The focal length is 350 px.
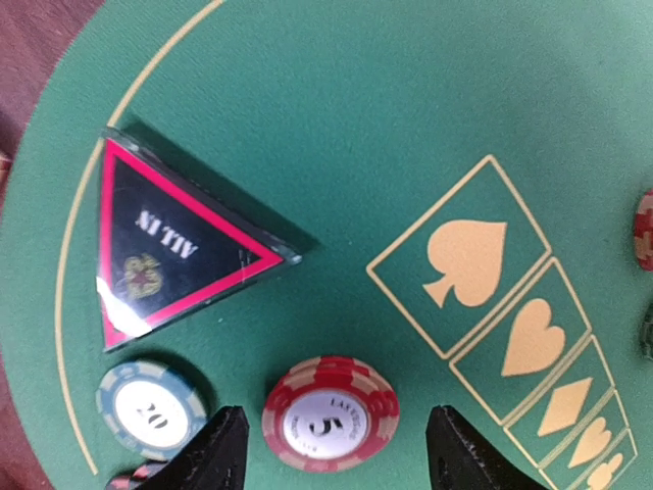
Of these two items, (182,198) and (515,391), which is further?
(515,391)

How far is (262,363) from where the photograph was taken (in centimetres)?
10.1

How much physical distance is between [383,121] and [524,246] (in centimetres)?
6.3

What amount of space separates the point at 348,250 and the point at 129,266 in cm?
6.3

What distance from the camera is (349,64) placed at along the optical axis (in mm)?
95

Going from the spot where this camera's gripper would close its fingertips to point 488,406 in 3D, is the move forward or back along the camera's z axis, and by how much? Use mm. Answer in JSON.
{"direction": "forward", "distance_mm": 19}

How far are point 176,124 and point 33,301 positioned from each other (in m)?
0.084

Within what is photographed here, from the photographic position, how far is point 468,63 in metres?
0.098

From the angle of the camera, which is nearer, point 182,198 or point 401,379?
point 182,198

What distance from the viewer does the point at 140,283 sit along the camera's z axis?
0.281 feet

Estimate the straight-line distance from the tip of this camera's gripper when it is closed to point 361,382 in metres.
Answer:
0.016

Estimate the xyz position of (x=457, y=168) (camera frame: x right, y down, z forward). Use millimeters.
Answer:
(39, -23, 101)

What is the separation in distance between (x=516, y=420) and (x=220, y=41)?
174mm

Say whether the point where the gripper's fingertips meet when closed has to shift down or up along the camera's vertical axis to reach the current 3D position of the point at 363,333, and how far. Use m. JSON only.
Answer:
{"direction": "up", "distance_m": 0.027}

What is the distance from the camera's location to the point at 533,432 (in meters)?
0.116

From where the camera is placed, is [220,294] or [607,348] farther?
[607,348]

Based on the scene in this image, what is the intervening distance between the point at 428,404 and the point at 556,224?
7.9cm

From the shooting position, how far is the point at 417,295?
0.104 metres

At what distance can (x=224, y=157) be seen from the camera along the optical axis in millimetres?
94

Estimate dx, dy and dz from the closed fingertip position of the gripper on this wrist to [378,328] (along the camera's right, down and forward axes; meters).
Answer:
(0.013, -0.028, 0.012)

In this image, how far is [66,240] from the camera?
92 mm

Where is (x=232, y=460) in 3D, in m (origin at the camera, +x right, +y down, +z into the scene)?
(-0.029, 0.063, 0.084)

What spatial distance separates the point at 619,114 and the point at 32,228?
0.235 metres

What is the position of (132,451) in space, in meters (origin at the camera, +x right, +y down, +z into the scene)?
(-0.077, 0.080, 0.101)

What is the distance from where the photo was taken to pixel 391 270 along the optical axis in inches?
4.02
